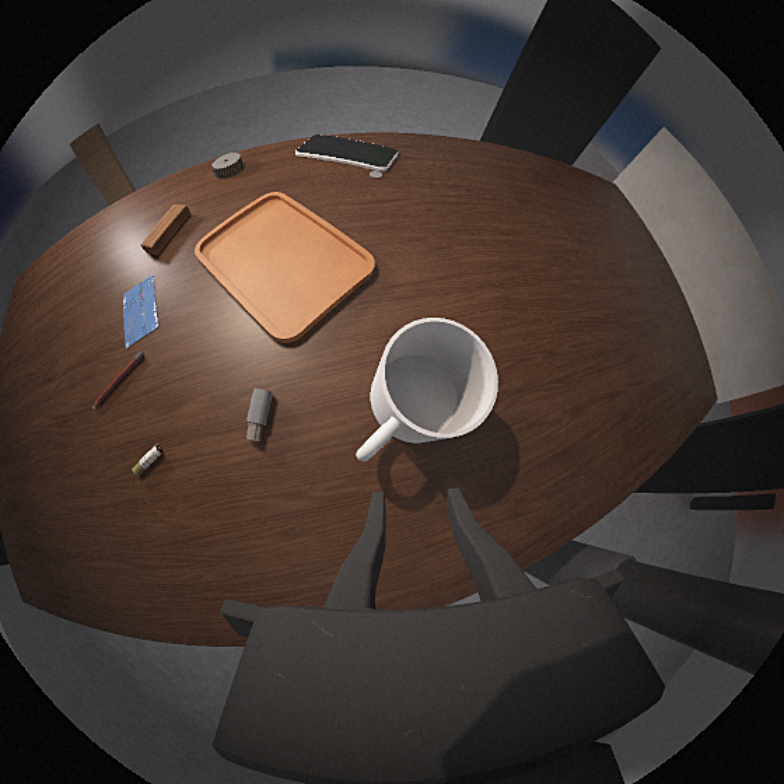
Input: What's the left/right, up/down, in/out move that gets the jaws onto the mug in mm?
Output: right: 29 mm / up: 18 mm / forward: 158 mm
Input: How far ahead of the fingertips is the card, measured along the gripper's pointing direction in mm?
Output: about 155 mm
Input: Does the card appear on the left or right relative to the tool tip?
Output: left
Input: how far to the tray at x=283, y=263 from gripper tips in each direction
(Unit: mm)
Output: left: 127 mm / up: 145 mm / forward: 199 mm
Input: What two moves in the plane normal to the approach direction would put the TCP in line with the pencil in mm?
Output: left: 315 mm / up: 39 mm
